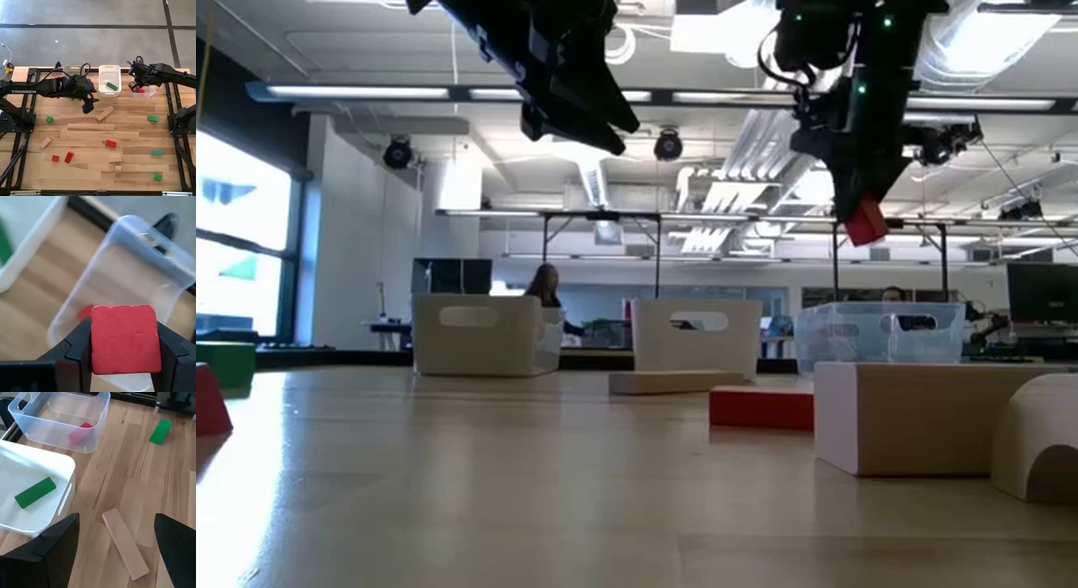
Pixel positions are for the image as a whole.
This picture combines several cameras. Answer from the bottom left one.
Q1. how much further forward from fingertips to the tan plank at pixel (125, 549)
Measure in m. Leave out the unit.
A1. 0.143

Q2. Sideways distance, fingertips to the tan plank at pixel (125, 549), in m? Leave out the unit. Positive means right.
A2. 0.025

